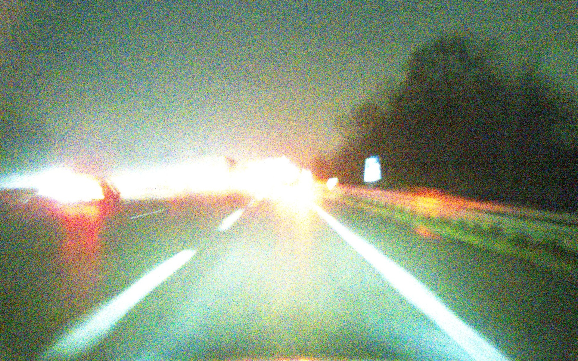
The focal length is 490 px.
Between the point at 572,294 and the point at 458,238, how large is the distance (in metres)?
7.10

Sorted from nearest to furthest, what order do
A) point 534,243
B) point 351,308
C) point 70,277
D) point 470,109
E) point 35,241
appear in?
point 351,308 < point 70,277 < point 534,243 < point 35,241 < point 470,109

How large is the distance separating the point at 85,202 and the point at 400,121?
75.5ft

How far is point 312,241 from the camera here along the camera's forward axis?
1196 centimetres

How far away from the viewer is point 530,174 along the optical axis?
2260cm

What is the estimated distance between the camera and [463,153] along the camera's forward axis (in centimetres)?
2647

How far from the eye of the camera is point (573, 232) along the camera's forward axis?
9.33 meters

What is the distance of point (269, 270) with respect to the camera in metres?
8.21

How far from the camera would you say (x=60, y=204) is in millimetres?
24841

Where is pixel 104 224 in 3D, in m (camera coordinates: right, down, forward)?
(-6.37, 1.50, 16.38)

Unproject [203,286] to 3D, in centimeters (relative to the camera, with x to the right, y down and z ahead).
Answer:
(-130, 149, 697)

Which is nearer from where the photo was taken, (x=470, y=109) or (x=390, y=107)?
(x=470, y=109)

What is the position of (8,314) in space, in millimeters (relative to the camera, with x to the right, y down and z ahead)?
(-3171, 1455, 5400)

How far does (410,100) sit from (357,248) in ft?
92.2

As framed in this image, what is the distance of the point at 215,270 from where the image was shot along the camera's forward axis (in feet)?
26.6

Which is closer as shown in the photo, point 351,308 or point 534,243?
point 351,308

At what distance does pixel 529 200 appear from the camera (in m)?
23.0

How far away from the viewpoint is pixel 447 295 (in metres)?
6.58

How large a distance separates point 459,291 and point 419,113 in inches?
1245

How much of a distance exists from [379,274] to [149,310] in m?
3.86

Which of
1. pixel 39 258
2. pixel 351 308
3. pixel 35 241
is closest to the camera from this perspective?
pixel 351 308

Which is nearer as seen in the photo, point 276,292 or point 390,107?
point 276,292

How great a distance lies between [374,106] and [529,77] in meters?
15.0
